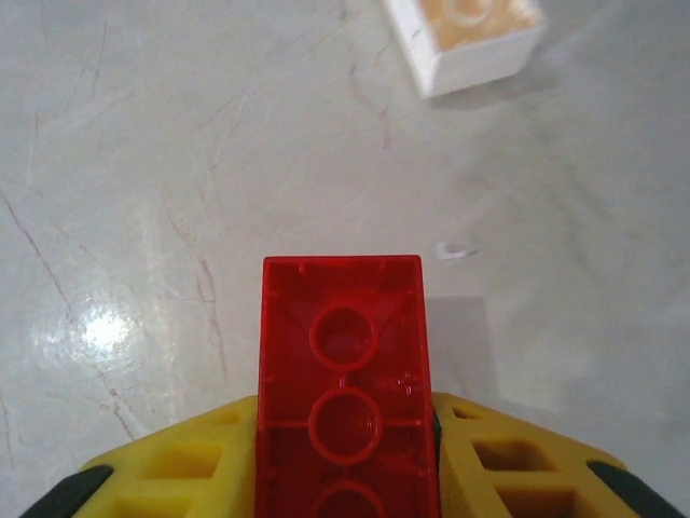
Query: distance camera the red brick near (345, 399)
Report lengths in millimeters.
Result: 80 millimeters.
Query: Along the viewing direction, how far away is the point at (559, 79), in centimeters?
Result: 13.6 centimeters.
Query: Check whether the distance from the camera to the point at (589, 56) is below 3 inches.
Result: Nope.
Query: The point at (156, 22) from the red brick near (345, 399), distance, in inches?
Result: 5.6 inches.
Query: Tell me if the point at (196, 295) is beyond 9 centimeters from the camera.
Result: Yep.
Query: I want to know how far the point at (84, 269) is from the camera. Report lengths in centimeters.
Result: 12.5 centimeters.
